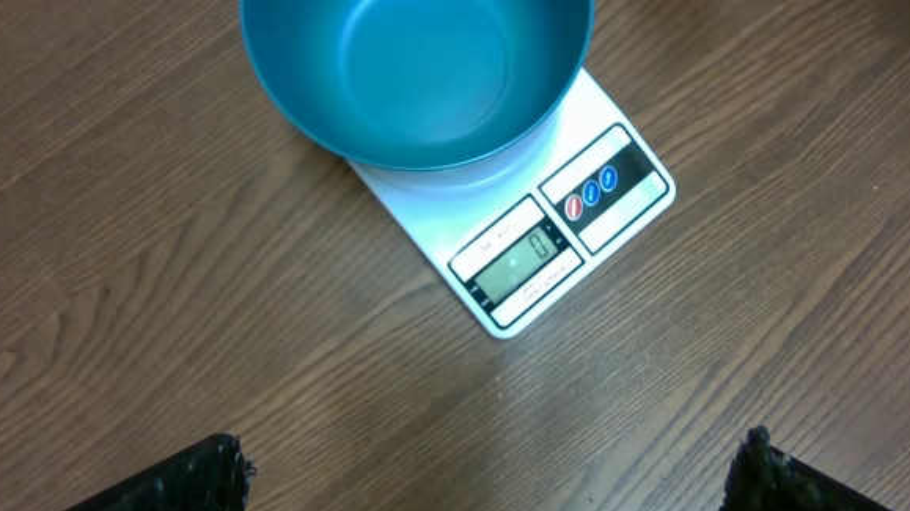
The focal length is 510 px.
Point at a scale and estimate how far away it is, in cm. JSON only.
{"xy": [519, 219], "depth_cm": 31.4}
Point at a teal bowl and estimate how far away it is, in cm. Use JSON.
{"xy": [415, 80], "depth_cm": 29.9}
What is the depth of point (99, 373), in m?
0.319
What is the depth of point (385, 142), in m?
0.295
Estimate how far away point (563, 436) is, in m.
0.326
